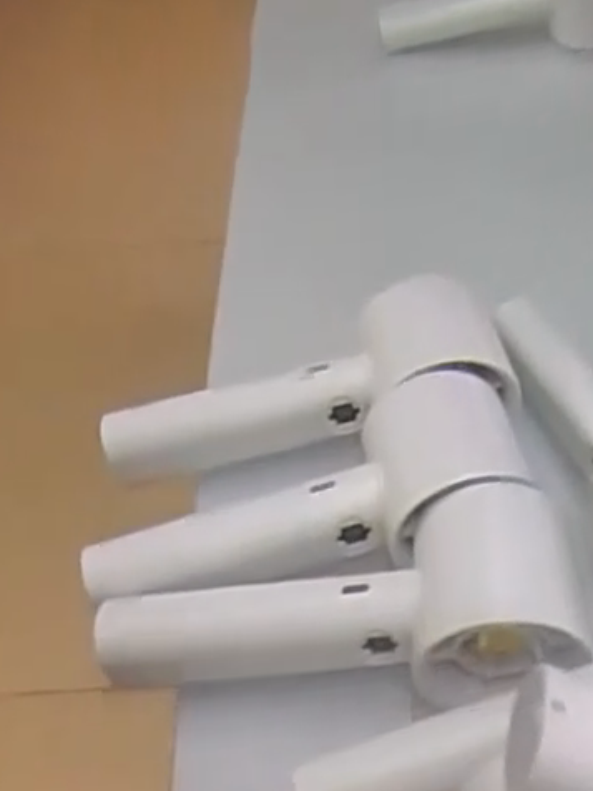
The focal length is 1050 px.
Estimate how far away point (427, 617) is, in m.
0.32
